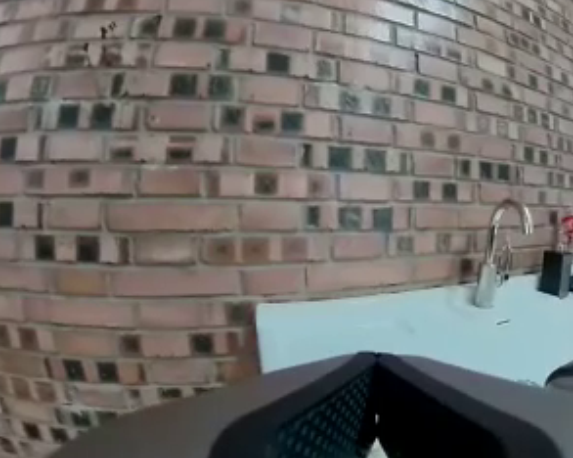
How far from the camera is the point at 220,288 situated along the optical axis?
1.871ft

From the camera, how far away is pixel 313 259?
1.921 ft

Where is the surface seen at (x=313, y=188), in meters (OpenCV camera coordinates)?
(0.051, -0.078, 0.573)

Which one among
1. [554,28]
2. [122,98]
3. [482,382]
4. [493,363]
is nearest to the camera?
[482,382]

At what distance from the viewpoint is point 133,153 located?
1.751ft

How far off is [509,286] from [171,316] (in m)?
0.792

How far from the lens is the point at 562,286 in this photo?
0.555 metres

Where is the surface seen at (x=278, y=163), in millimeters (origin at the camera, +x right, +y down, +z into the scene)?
(-17, -124, 562)

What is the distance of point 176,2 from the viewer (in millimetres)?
513

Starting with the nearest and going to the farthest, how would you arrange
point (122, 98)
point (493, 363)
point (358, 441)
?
point (358, 441) → point (493, 363) → point (122, 98)

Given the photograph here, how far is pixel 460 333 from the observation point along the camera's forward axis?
1.617ft

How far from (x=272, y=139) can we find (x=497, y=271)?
595mm

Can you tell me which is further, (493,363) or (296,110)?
(296,110)

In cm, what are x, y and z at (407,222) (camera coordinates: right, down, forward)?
(26.0, -1.3, 60.2)

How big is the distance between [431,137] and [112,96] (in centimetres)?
66.3

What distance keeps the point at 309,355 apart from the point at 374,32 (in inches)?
26.15

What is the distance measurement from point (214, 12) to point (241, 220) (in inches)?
16.43

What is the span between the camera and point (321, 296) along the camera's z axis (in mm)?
594

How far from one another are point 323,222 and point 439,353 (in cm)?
32.5

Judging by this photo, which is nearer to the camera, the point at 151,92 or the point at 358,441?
the point at 358,441

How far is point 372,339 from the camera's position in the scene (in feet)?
1.633

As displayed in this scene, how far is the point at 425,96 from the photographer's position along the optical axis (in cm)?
58.2

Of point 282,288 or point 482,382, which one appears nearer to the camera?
point 482,382
